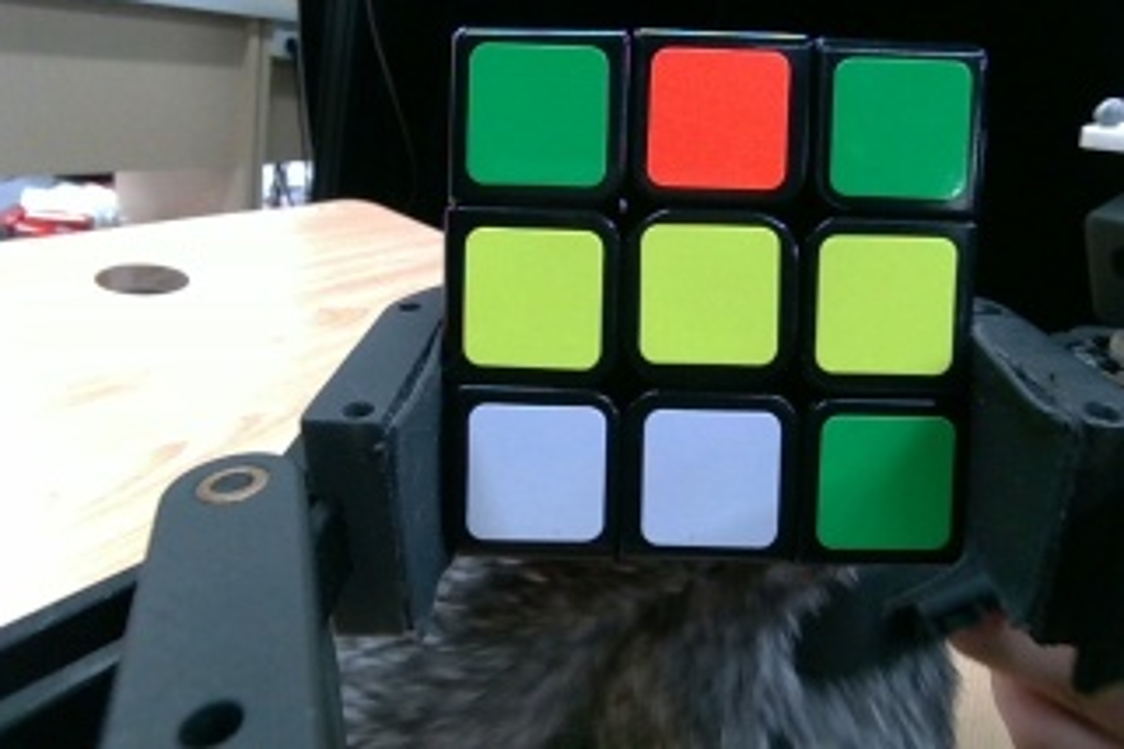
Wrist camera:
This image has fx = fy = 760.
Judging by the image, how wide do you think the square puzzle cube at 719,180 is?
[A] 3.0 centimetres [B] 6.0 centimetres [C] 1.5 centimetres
[B] 6.0 centimetres
